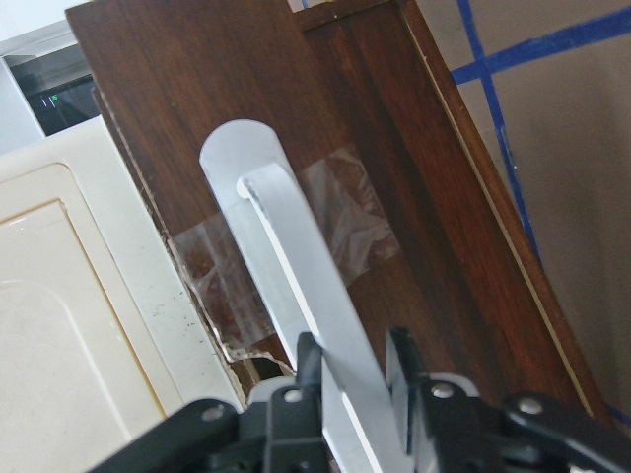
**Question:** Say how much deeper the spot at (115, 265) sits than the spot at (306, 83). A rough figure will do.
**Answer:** About 8 cm

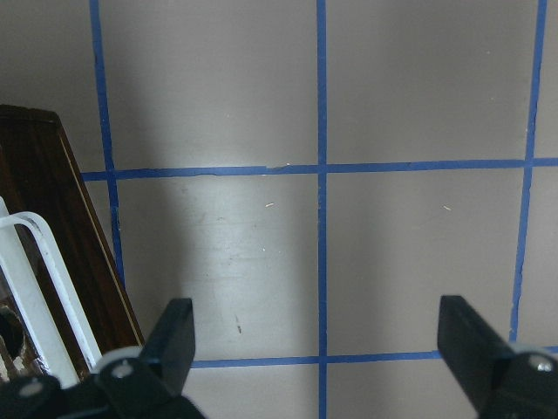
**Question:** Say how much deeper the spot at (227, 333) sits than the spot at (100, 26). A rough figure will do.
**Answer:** About 7 cm

